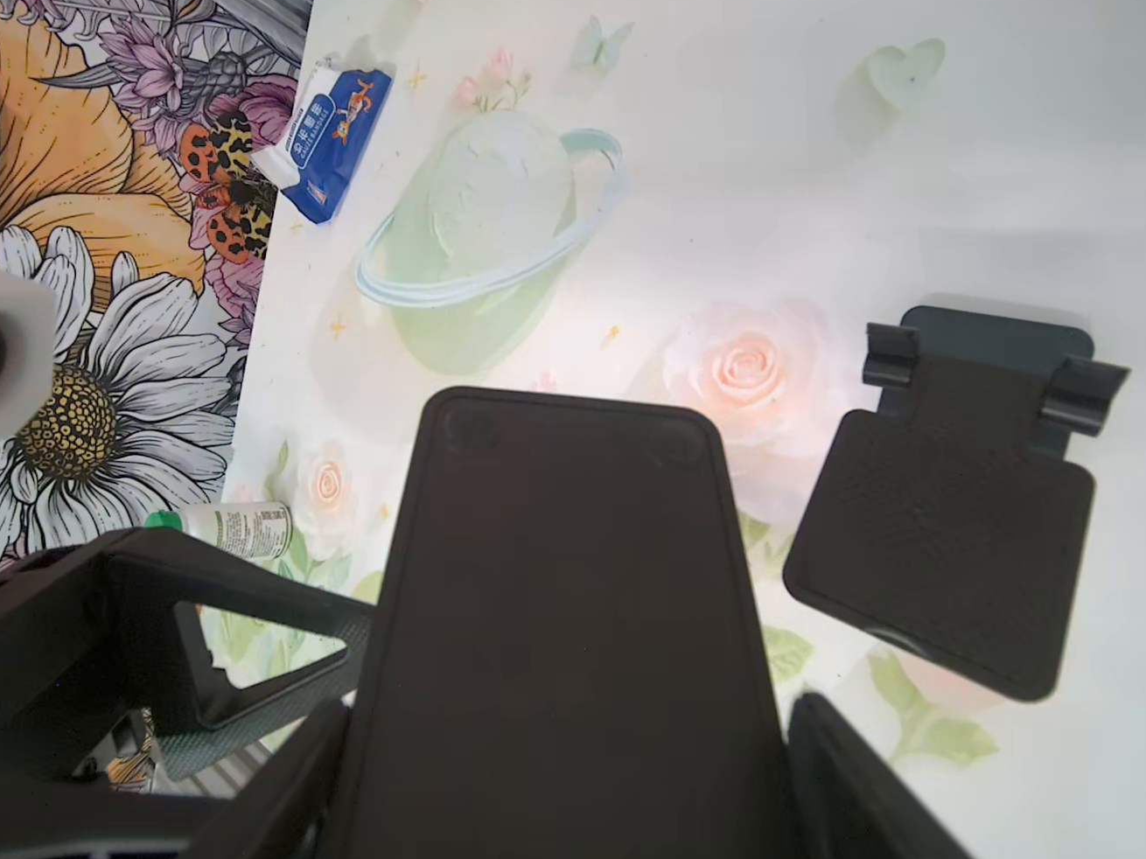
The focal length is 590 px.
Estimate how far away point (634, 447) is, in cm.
12.7
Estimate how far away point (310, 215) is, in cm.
55.1
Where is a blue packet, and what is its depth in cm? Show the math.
Position in the image: (313, 158)
Edge pixels: (287, 197), (350, 70)
Size in the image = sqrt((350 - 287)^2 + (197 - 70)^2) = 142 px
Physical size ≈ 12.2 cm
Depth = focal length * physical size / size in the image = 590 * 12.2 / 142 = 50.7 cm
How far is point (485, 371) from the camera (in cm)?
43.0
